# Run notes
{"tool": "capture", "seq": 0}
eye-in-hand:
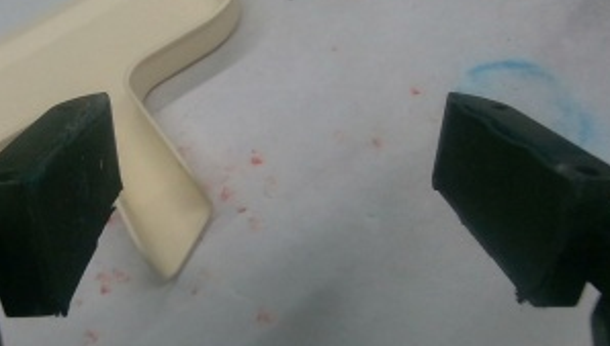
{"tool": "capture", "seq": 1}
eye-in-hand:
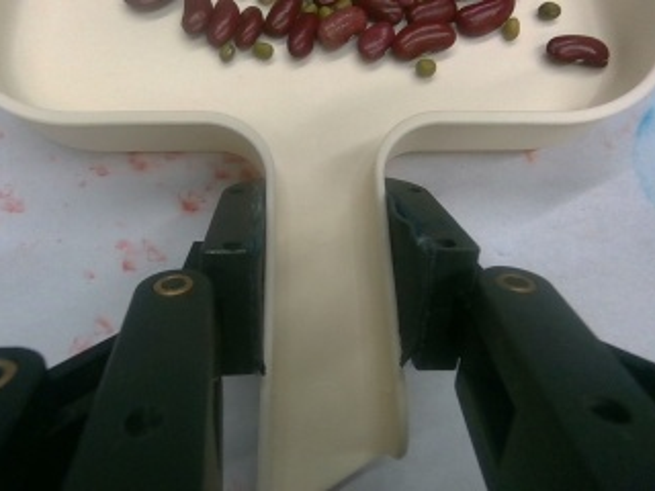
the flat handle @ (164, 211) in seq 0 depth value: 16.4 centimeters.
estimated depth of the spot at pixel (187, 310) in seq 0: 14.4 centimeters.
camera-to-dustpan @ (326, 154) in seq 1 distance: 10.5 centimeters.
